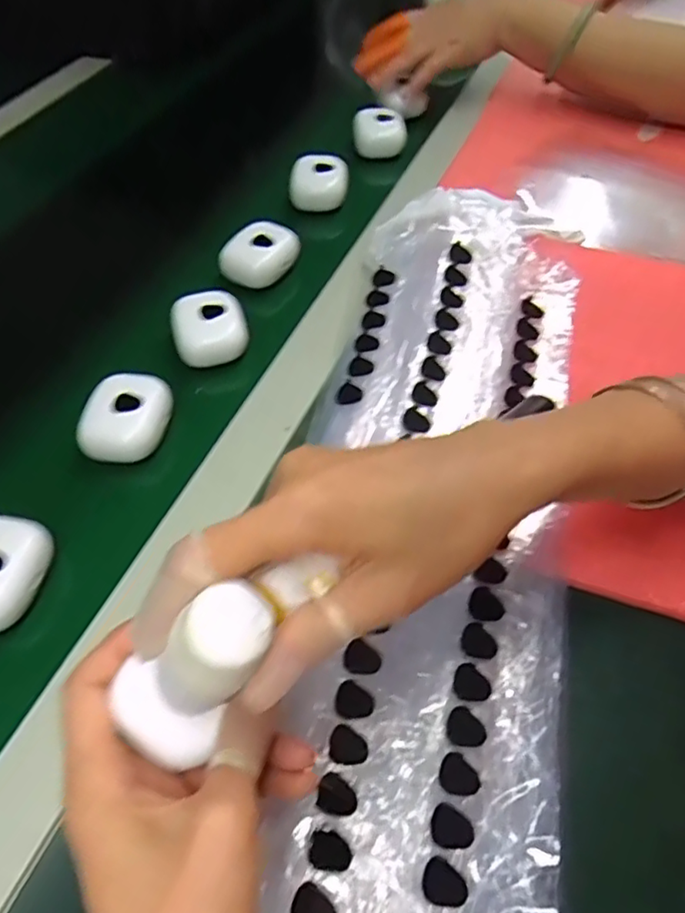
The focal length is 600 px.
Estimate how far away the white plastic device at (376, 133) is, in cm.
55.6
